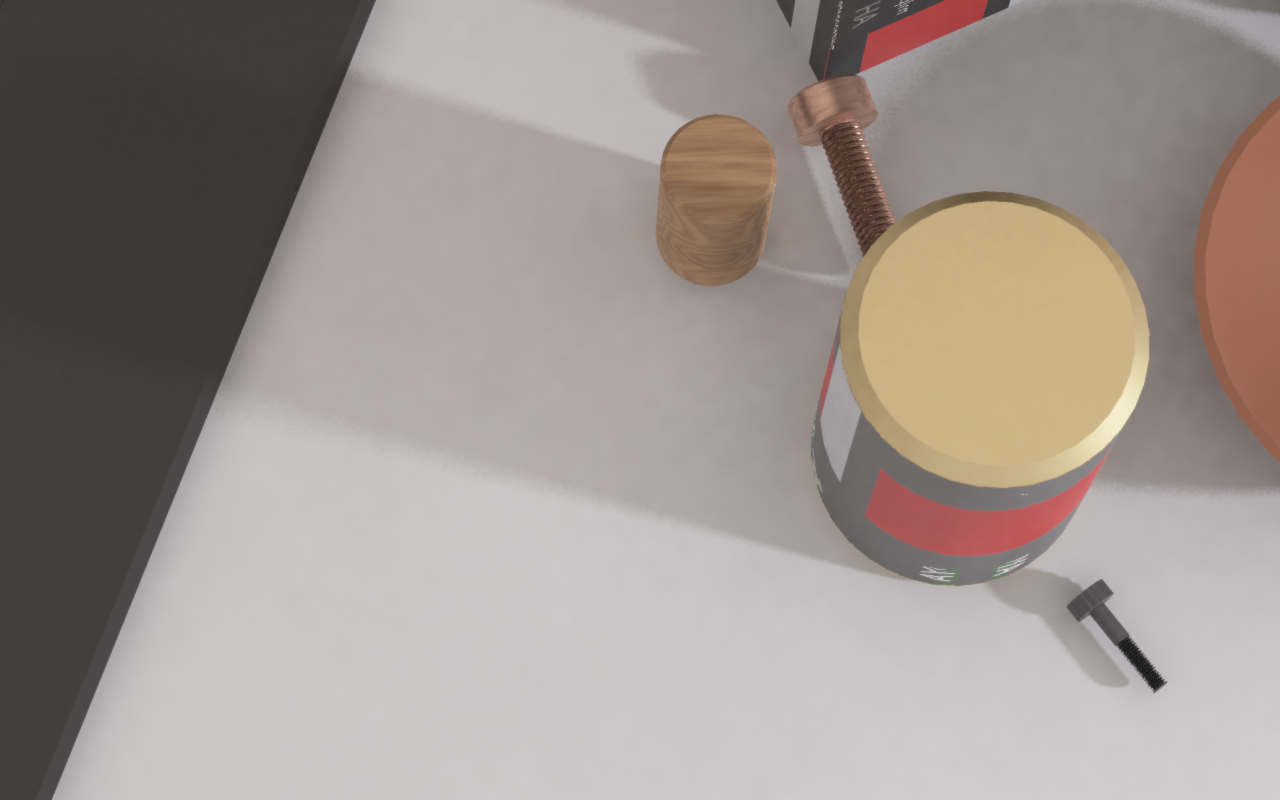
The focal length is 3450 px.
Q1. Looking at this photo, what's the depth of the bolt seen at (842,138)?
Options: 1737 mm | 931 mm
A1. 931 mm

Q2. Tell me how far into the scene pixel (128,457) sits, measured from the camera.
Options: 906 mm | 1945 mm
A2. 906 mm

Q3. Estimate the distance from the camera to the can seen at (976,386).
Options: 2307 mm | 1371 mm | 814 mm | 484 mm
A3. 814 mm

